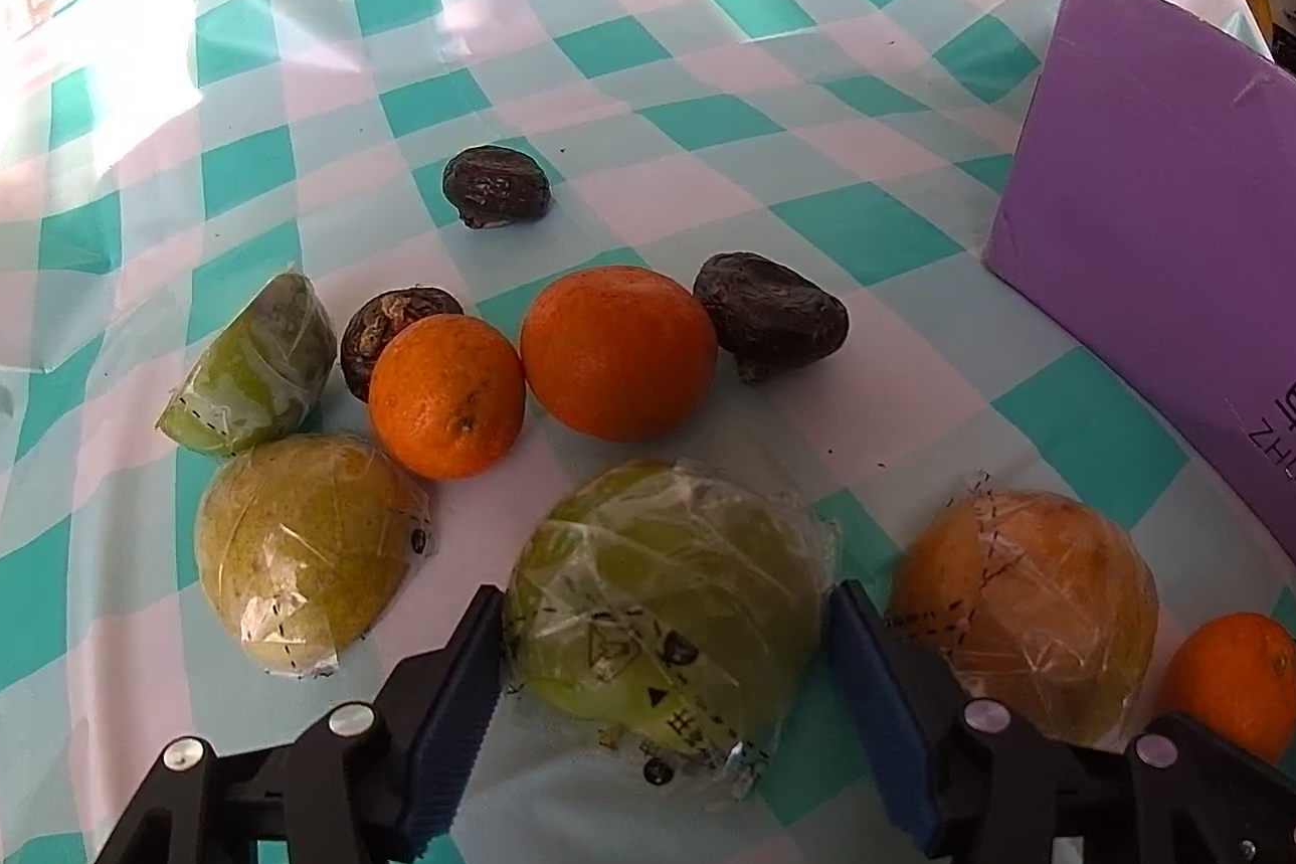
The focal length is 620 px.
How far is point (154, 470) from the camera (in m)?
0.149
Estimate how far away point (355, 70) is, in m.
0.295
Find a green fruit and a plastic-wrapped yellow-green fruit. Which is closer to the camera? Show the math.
Green fruit: at (252, 388), depth ≈ 12.1 cm
Plastic-wrapped yellow-green fruit: at (666, 597), depth ≈ 9.1 cm
Compare the depths: 9.1 < 12.1
Closer to the camera: plastic-wrapped yellow-green fruit
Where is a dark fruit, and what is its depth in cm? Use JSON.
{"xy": [772, 316], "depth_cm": 14.4}
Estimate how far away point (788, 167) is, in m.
0.243
